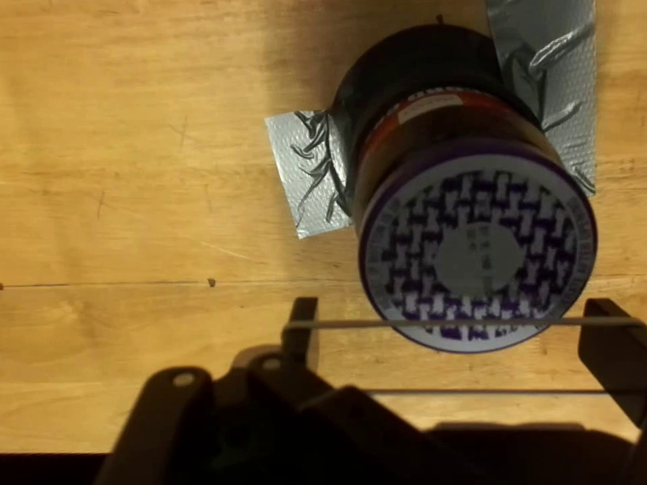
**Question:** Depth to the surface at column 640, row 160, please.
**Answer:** 24.8cm

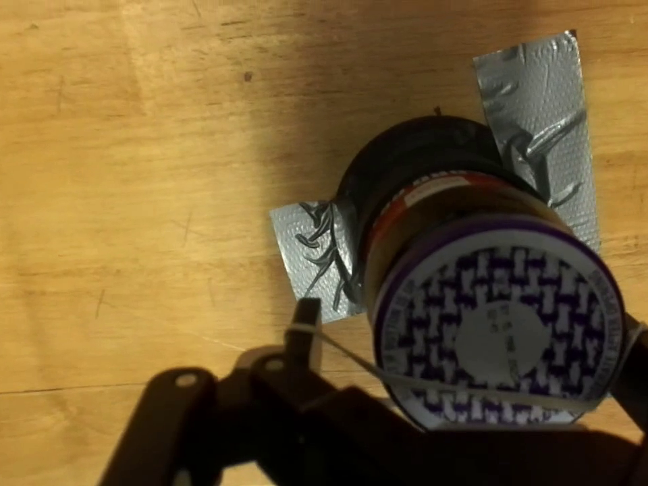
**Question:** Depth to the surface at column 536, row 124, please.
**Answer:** 23.7cm

